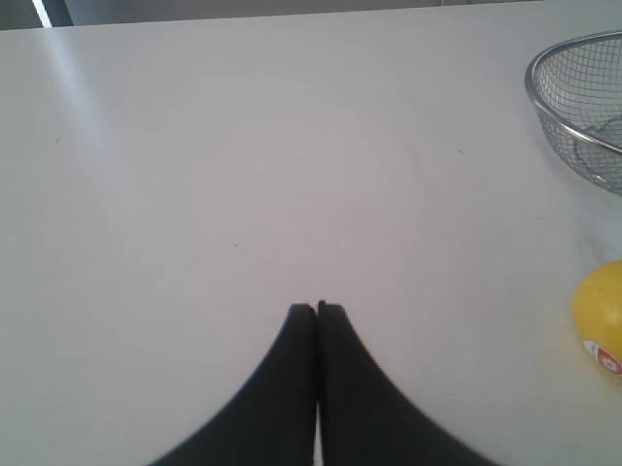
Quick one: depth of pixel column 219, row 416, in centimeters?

7.2 cm

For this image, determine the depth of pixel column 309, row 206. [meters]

0.362 m

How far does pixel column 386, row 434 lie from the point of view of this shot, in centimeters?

6.6 cm

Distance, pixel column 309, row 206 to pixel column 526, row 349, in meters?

0.173 m

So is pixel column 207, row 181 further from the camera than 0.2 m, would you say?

yes

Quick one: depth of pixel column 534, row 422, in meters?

0.229 m

